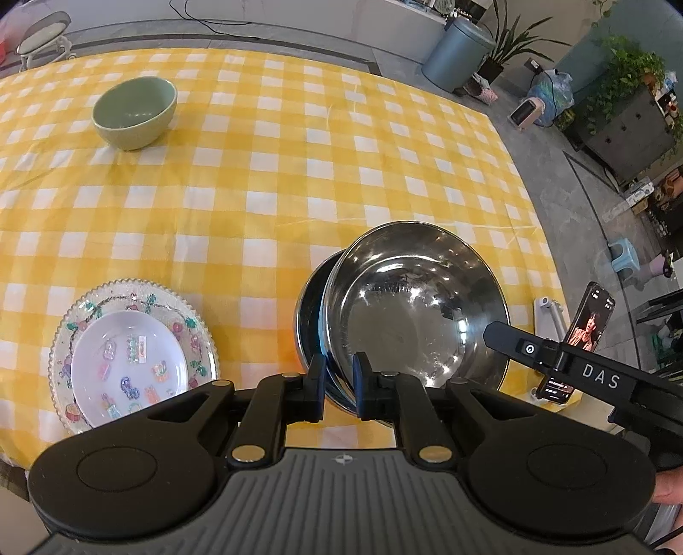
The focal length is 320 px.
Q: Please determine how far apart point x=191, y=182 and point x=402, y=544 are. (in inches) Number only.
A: 12.9
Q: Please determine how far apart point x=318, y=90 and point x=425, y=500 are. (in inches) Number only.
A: 19.1
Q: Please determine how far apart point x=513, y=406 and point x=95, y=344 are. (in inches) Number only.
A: 10.2
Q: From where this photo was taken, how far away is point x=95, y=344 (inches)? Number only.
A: 7.3
